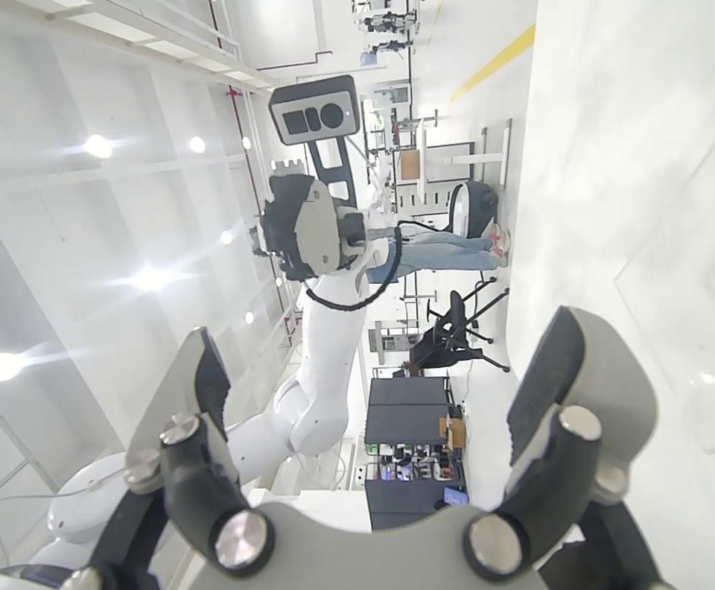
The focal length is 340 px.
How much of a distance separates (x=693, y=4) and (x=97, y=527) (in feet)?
2.25

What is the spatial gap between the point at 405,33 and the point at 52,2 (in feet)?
16.27

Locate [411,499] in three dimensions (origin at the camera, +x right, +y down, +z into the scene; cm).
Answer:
(70.1, 263.0, 410.7)

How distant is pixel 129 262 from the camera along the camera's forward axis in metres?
4.60

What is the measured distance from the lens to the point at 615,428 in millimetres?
70

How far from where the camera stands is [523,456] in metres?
0.07

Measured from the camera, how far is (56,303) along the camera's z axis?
390.3 centimetres

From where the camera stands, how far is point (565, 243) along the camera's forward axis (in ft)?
1.01

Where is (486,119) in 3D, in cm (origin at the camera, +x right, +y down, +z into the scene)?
(114.6, -153.4, 291.3)

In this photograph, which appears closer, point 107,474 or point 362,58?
point 107,474

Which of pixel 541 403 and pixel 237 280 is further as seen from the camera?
pixel 237 280

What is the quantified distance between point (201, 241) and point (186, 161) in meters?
1.27

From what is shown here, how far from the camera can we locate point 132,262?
4644 millimetres

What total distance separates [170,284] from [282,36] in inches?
198.79

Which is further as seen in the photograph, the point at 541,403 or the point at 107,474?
the point at 107,474

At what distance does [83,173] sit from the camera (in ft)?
13.80

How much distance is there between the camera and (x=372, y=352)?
222.47 inches
